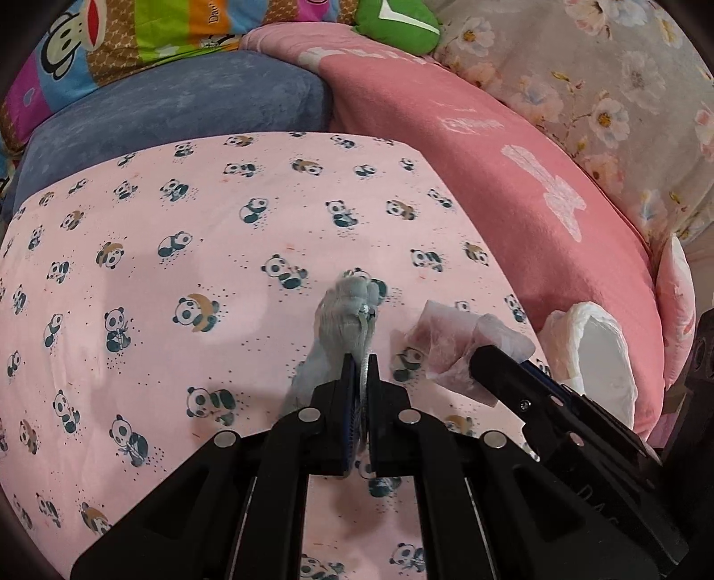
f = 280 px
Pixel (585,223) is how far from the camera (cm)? 41.1 cm.
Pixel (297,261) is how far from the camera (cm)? 21.7 cm.
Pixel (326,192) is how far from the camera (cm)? 26.5 cm.
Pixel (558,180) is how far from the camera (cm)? 46.8 cm.
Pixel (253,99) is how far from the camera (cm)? 39.7 cm.
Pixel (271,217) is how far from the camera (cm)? 23.0 cm.
